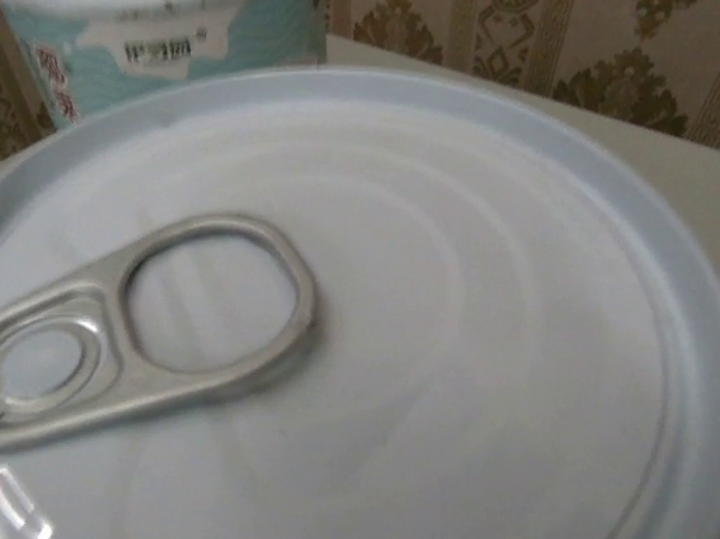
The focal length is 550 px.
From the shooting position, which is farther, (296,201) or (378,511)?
(296,201)

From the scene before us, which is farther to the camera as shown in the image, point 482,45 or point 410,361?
point 482,45

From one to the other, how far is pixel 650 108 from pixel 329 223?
0.274 m

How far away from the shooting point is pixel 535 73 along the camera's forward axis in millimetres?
313

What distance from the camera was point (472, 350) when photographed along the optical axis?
63mm

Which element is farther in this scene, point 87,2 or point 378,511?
point 87,2

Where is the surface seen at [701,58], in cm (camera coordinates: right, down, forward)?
(16.1, -10.0, 26.2)

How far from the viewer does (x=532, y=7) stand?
293mm

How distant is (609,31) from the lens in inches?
10.93

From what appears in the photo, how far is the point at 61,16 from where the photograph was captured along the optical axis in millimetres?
98

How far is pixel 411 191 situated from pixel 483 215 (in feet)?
0.036

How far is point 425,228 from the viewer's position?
0.076m

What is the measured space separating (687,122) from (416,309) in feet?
0.914

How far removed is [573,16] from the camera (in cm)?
28.3

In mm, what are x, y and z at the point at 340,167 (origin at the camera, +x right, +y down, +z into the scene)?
(-3, -16, 85)

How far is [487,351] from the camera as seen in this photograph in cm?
6.3

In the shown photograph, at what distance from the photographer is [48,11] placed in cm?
9.8

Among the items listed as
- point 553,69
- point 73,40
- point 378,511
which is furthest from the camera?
point 553,69

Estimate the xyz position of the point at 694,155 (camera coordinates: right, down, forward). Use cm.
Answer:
(10.3, -3.5, 17.2)

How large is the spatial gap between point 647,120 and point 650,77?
0.023 meters

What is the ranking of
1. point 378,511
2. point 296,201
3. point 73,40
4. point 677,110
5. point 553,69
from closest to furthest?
point 378,511
point 296,201
point 73,40
point 677,110
point 553,69

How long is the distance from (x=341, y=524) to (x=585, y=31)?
0.300 metres

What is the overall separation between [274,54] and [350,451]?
0.290ft
